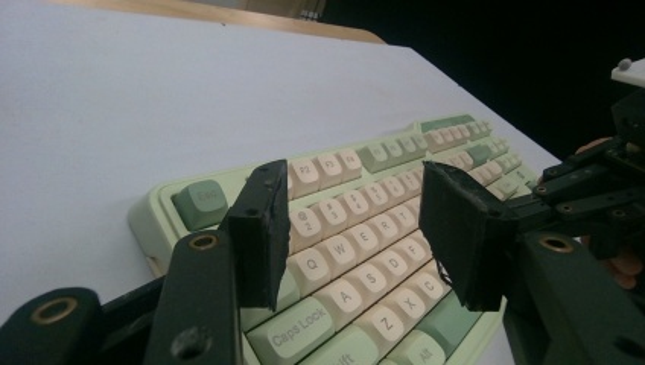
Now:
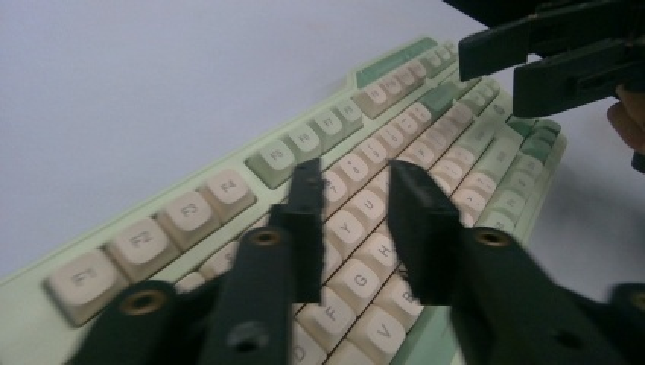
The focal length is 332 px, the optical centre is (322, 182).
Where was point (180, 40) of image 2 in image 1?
[291, 76]
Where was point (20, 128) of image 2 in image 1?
[196, 103]
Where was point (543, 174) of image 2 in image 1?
hidden
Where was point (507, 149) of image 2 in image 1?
hidden
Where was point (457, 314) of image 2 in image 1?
on the gripper
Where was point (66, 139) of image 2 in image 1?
[223, 116]
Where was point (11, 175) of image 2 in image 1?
[192, 128]
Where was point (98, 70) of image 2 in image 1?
[240, 81]
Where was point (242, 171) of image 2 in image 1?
[353, 157]
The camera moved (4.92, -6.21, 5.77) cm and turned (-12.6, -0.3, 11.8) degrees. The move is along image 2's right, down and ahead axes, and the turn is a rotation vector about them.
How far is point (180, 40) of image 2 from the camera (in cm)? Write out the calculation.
Match in image 1: (291, 76)
Lens distortion: small
Corrected for the turn = (291, 76) rotated by (12.6, 0.3, -11.8) degrees = (259, -2)
Parallax in x = 259 − 180 = 79 px
Pixels from centre = 259 − 322 = -63 px
Depth = (focal length × move right − pixels from centre × move ahead) ÷ parallax = (332 × 4.92 − (-63) × 5.77) ÷ 79 = (1633.44 − (-363.51)) ÷ 79 = 1996.95 ÷ 79 = 25.3 cm
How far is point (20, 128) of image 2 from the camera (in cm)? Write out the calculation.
Match in image 1: (196, 103)
Lens distortion: small
Corrected for the turn = (196, 103) rotated by (12.6, 0.3, -11.8) degrees = (167, 51)
Parallax in x = 167 − 20 = 147 px
Pixels from centre = 167 − 322 = -155 px
Depth = (focal length × move right − pixels from centre × move ahead) ÷ parallax = (332 × 4.92 − (-155) × 5.77) ÷ 147 = (1633.44 − (-894.35)) ÷ 147 = 2527.79 ÷ 147 = 17.2 cm
